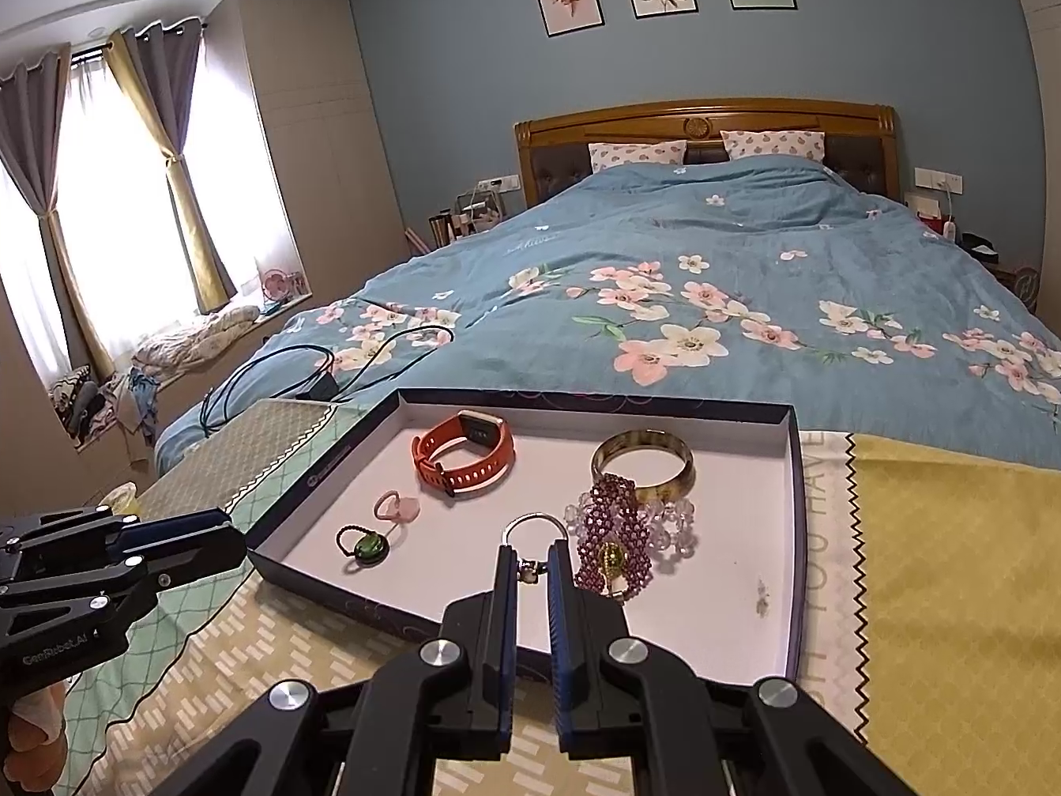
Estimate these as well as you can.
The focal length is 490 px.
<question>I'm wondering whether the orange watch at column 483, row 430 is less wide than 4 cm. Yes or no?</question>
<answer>No.</answer>
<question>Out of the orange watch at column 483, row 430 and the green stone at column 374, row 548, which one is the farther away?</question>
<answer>The orange watch.</answer>
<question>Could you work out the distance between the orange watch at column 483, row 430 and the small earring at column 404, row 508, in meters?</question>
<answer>0.077 m.</answer>
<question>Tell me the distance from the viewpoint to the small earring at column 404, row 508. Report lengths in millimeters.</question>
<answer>293 mm.</answer>
